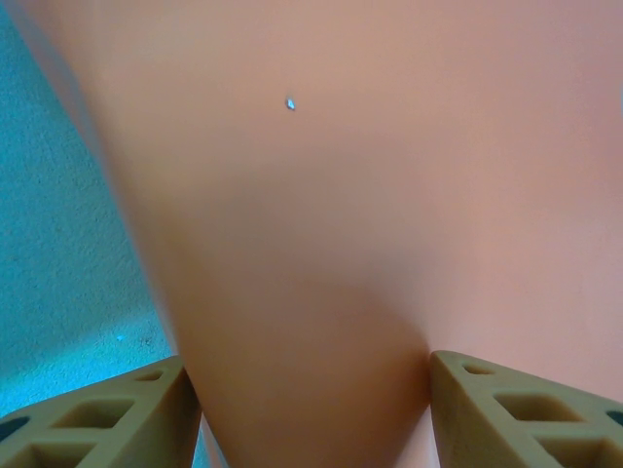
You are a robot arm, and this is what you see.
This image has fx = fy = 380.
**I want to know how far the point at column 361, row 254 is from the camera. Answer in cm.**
Around 8.9 centimetres.

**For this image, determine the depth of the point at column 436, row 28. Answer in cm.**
The camera is 9.1 centimetres from the point at column 436, row 28.

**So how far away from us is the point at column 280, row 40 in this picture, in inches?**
Maybe 3.2 inches.

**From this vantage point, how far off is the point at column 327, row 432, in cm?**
It's 8.8 centimetres away.

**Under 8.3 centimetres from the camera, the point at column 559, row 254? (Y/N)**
N.

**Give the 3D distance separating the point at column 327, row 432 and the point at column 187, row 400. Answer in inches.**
That's roughly 1.3 inches.

